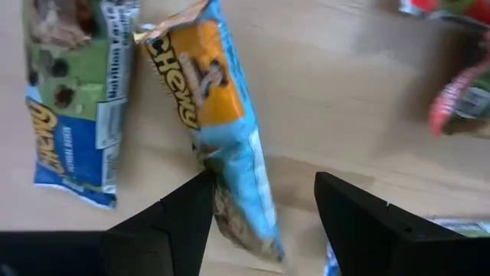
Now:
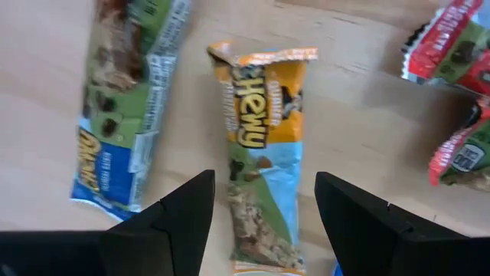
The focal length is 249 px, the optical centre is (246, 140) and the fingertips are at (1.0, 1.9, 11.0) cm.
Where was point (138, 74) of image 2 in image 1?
[92, 28]
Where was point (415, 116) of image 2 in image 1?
[414, 61]
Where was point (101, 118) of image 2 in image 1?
[52, 85]
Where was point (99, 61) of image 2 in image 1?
[36, 9]
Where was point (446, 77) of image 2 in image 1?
[451, 8]
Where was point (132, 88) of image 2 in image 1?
[86, 45]
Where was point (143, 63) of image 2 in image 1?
[96, 12]
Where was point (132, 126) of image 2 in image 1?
[93, 94]
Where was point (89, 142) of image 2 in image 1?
[42, 115]
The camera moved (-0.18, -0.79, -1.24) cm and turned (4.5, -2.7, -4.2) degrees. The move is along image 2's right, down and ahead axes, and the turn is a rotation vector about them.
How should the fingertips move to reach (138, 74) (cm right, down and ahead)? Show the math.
In image 1: (92, 28)
Lens distortion: small
With the camera's turn undone = (92, 28) rotated by (-4.5, 2.7, 4.2) degrees = (120, 44)
Parallax in y = 44 - 74 = -30 px
Pixels from centre = 44 - 140 = -96 px
Depth = (focal length · move down - pixels from centre · move ahead) / parallax = (249 · (-0.79) - (-96) · (-1.24)) / (-30) = (-196.71 - 119.04) / (-30) = -315.75 / (-30) = 10.5 cm
Right of the camera = (x - centre x) · depth / focal length = (138 - 246) · 10.5 / 249 = -4.6 cm
Down from the camera = (y - centre y) · depth / focal length = (74 - 140) · 10.5 / 249 = -2.8 cm
From the fingertips = (right, down, depth) - fingertips = (-4.6, -2.8, 10.5) - (1.0, 1.9, 11.0) = (-5.6, -4.7, -0.5) cm
If I closed now, would that point be between the fingertips? no
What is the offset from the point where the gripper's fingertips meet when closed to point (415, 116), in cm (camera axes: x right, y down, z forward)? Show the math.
In image 1: (414, 61)
Lens distortion: small
With the camera's turn undone = (414, 61) rotated by (-4.5, 2.7, 4.2) degrees = (433, 93)
Parallax in y = 93 - 116 = -23 px
Pixels from centre = 93 - 140 = -47 px
Depth = (focal length · move down - pixels from centre · move ahead) / parallax = (249 · (-0.79) - (-47) · (-1.24)) / (-23) = (-196.71 - 58.28) / (-23) = -254.99 / (-23) = 11.1 cm
Right of the camera = (x - centre x) · depth / focal length = (415 - 246) · 11.1 / 249 = 7.5 cm
Down from the camera = (y - centre y) · depth / focal length = (116 - 140) · 11.1 / 249 = -1.1 cm
From the fingertips = (right, down, depth) - fingertips = (7.5, -1.1, 11.1) - (1.0, 1.9, 11.0) = (6.5, -3.0, 0.1) cm
If I closed now, would that point be between the fingertips? no
